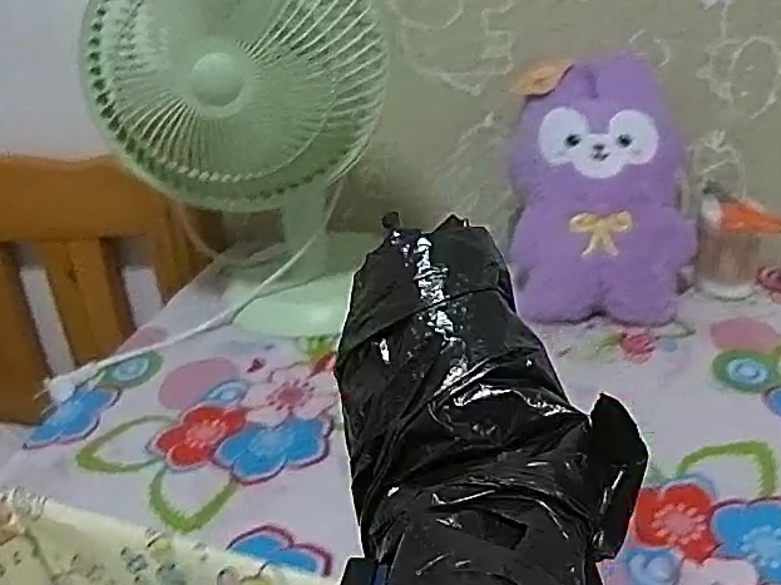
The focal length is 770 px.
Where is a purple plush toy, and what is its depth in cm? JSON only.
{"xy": [596, 154], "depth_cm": 55.0}
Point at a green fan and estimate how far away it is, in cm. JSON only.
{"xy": [233, 35], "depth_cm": 42.1}
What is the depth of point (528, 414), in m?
0.118
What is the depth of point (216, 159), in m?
0.473
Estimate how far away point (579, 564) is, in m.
0.103
